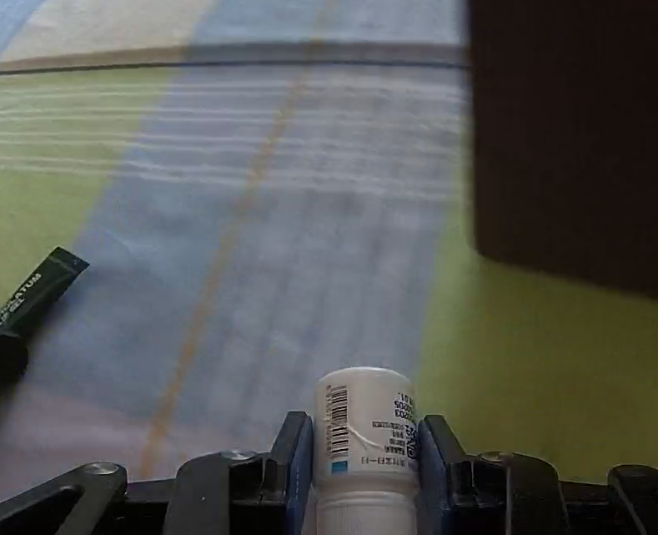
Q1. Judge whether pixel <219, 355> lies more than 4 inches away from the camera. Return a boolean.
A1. True

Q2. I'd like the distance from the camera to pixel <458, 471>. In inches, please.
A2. 3.8 inches

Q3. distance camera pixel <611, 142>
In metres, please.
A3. 0.134 metres

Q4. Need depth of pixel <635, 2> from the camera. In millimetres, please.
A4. 101 millimetres

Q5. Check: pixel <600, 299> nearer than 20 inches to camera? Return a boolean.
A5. True

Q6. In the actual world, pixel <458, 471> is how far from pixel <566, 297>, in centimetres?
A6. 10.6 centimetres

